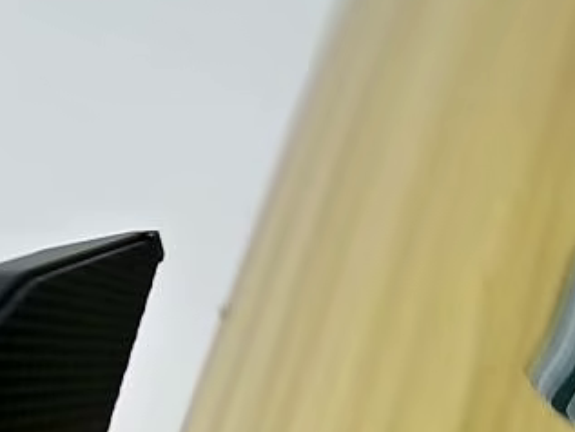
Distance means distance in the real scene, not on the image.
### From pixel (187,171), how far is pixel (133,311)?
57.4 cm or so.

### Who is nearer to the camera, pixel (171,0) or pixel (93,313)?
Pixel (93,313) is the nearer one.

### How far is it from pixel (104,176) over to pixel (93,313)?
It's about 58.5 cm.

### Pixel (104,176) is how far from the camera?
Around 63.9 cm.

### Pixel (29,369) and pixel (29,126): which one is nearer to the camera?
The closer one is pixel (29,369).

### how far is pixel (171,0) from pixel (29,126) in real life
Just about 20.2 cm.

